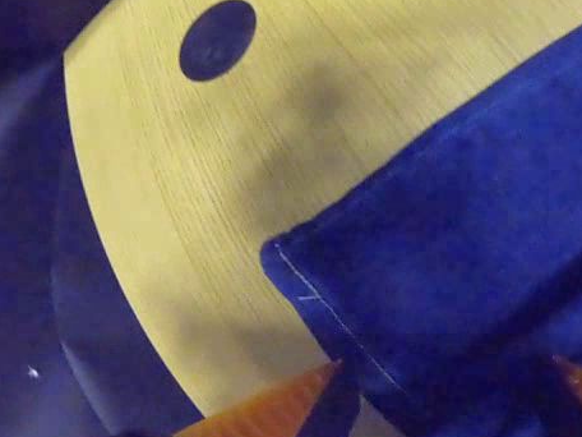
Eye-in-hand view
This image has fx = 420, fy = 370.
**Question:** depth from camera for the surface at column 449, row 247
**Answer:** 15.0 centimeters

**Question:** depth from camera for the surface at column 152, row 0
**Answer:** 24.4 centimeters

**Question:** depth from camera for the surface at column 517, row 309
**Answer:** 13.6 centimeters

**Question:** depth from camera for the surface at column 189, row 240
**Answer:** 21.5 centimeters

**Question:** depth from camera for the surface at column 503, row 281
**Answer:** 14.0 centimeters

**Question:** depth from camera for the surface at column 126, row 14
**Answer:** 25.7 centimeters

